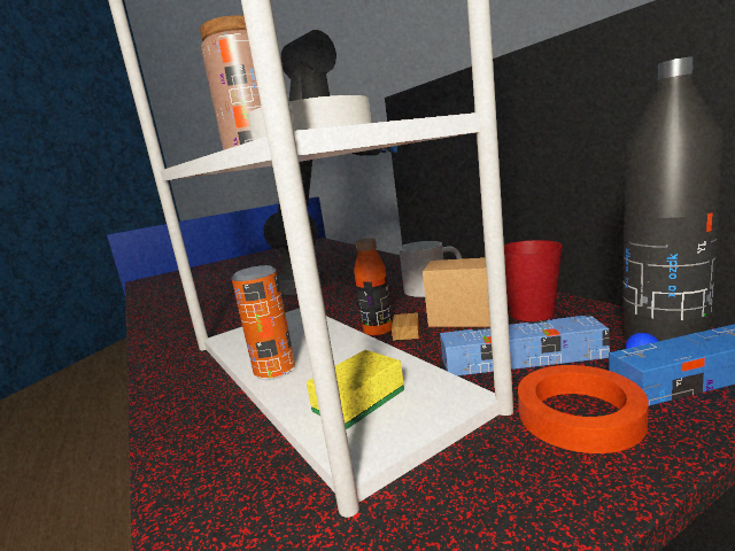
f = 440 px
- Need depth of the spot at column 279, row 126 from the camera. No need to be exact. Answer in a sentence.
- I'd estimate 0.26 meters.
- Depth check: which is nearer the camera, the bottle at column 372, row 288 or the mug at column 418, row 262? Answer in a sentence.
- The nearer one is the bottle.
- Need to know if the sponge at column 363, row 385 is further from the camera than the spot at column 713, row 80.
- No.
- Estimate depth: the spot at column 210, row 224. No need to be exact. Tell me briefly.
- 1.41 meters or so.
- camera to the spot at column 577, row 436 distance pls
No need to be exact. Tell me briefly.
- Somewhere near 0.36 meters.
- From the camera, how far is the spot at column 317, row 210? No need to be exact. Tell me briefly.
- Somewhere near 1.57 meters.
